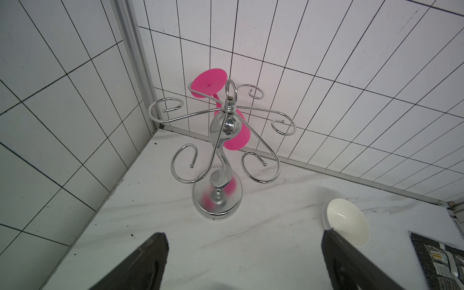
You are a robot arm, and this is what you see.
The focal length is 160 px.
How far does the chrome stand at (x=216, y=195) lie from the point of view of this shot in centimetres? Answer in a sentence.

The depth of the chrome stand at (x=216, y=195) is 46.0 cm.

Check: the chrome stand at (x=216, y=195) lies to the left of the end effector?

yes

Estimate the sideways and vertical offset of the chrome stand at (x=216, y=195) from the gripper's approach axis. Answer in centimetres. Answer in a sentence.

Aligning the claw with the chrome stand at (x=216, y=195) in the tool frame takes 6.1 cm left and 23.9 cm down.

